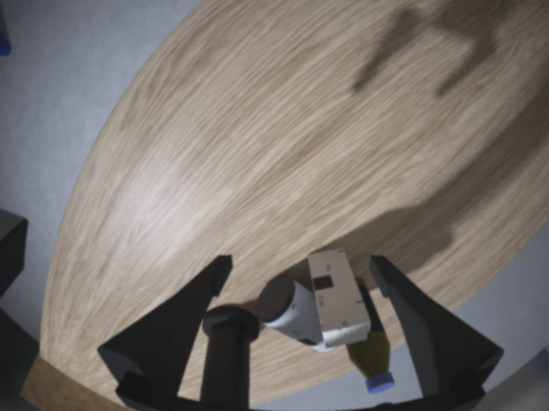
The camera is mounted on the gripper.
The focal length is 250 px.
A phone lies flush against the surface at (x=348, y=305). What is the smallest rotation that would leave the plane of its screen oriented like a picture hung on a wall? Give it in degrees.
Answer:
0
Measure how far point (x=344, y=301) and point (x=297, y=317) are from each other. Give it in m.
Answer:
0.068
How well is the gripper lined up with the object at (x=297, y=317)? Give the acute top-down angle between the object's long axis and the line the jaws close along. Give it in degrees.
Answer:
49
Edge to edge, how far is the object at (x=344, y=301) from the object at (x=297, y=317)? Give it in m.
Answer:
0.009
